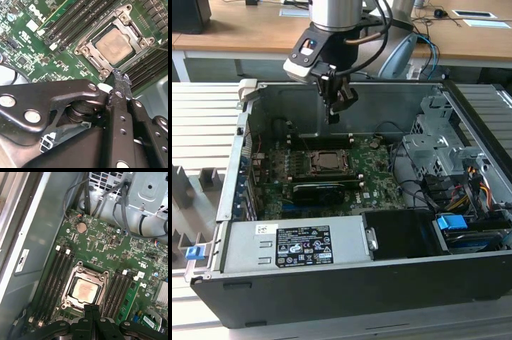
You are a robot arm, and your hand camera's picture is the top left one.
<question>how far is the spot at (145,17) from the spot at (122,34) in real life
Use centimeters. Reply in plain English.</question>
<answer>Around 3.7 centimetres, point to point.</answer>
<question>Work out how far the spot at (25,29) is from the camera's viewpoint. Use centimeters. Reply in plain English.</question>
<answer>26.2 centimetres from the camera.</answer>
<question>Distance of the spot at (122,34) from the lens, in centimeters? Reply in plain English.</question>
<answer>It's 24.4 centimetres away.</answer>
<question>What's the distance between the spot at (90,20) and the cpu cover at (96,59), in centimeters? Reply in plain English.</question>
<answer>My estimate is 5.6 centimetres.</answer>
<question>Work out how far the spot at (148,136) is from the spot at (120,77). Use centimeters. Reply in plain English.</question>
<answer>Around 7.4 centimetres.</answer>
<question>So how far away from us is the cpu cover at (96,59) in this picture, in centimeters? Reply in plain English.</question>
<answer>Estimated at 26.7 centimetres.</answer>
